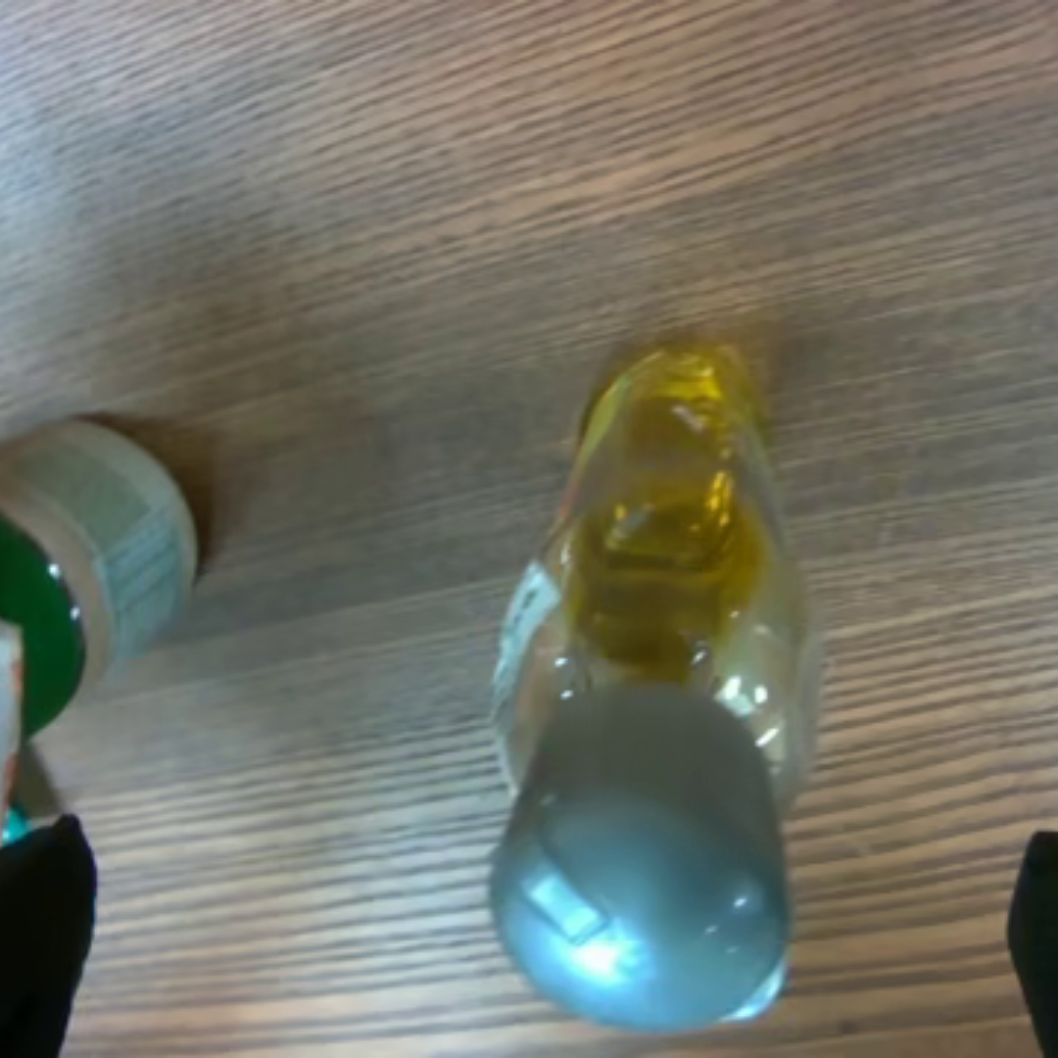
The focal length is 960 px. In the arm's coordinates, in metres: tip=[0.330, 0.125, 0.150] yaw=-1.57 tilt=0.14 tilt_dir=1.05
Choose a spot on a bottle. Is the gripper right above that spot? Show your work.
Bottle: at (662, 659)
Going straight down, the gripper lands at: (549, 877)
Gap right in the picture ≈ 0.010 m
Gap up in the picture ≈ 0.011 m
Picture right, in the arm's axes = (cos(yaw), sin(yaw)) = (cos(-1.57), sin(-1.57)) = (0.001, -1.000)
Picture up, in the arm's axes = (-sin(yaw), cos(yaw)) = (1.000, 0.001)
Move = gap right × picture right + gap up × picture up = 0.010 × (0.001, -1.000) + 0.011 × (1.000, 0.001) = (0.011, -0.010) m
New position = tip + move = (0.330, 0.125) + (0.011, -0.010) = (0.341, 0.115) m
Distance to move = √(0.011² + (-0.010)²) = 0.015 m
Lined up (within 0.02 m)? 0.015 < 0.02, so yes
